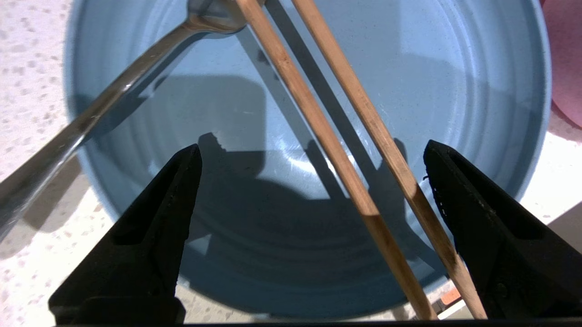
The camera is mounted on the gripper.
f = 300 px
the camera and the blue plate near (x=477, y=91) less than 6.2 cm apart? No.
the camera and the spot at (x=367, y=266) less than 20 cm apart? Yes.
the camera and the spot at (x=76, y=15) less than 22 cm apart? Yes.
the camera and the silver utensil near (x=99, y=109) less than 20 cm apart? Yes.
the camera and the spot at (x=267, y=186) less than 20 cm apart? Yes.
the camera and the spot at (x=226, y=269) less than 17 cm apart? Yes.
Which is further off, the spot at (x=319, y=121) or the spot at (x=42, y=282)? It's the spot at (x=42, y=282).
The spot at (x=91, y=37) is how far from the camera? Around 12.6 cm.
